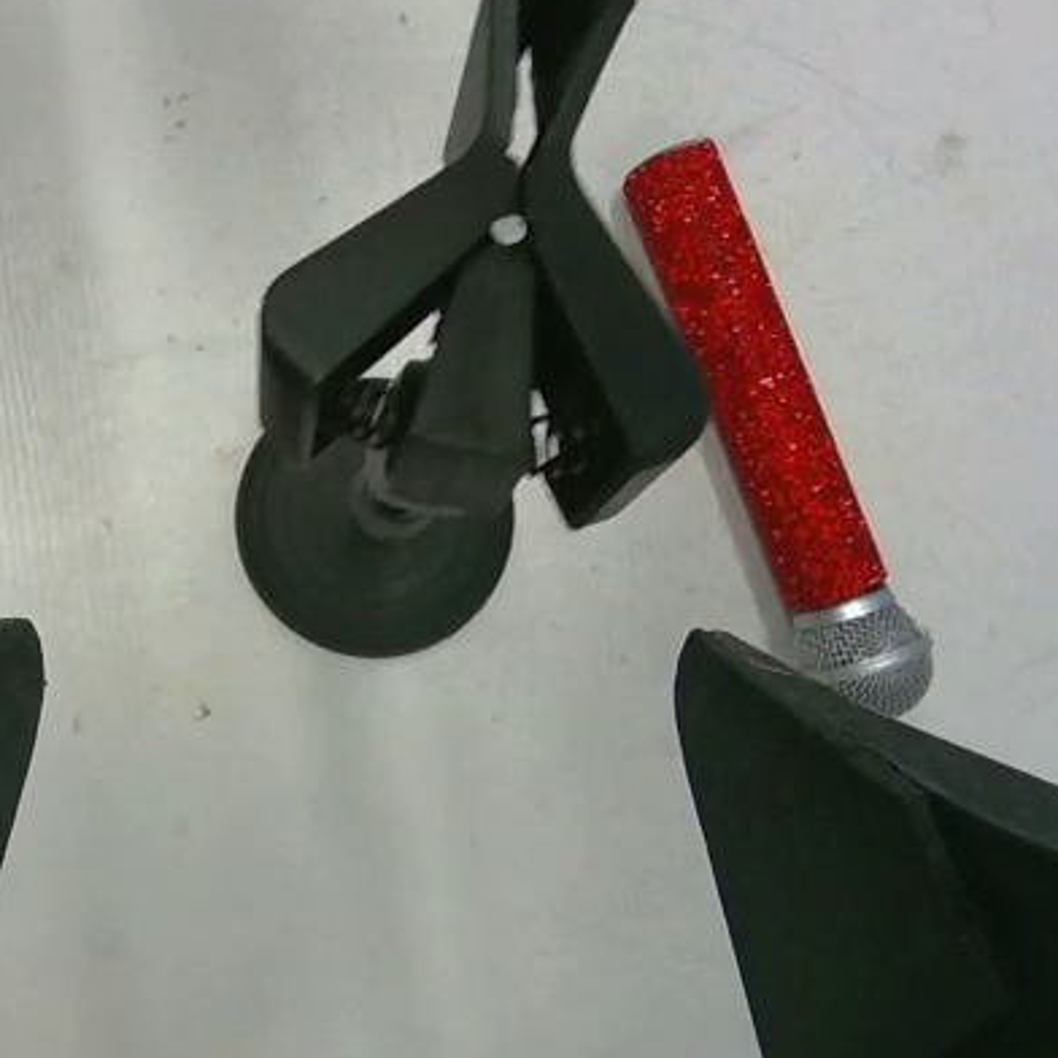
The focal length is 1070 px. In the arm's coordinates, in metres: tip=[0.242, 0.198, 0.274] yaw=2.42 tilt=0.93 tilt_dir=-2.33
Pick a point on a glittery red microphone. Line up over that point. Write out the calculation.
Glittery red microphone: pixel (859, 643)
Spot straight below the gripper: (329, 609)
Offset right in the image ≈ 0.191 m
Offset up in the image ≈ -0.012 m
Image right, in the arm's axes = (cos(yaw), sin(yaw)) = (cos(2.42), sin(2.42)) = (-0.751, 0.661)
Image up, in the arm's axes = (-sin(yaw), cos(yaw)) = (-0.661, -0.751)
Move = offset right · image right + offset up · image up = 0.191 · (-0.751, 0.661) + (-0.012) · (-0.661, -0.751) = (-0.136, 0.135) m
Goal = tip + move = (0.242, 0.198) + (-0.136, 0.135) = (0.106, 0.333) m
Distance to move = √((-0.136)² + 0.135²) = 0.192 m
Lined up before moving (within 0.02 m)? 0.192 ≥ 0.02, so no
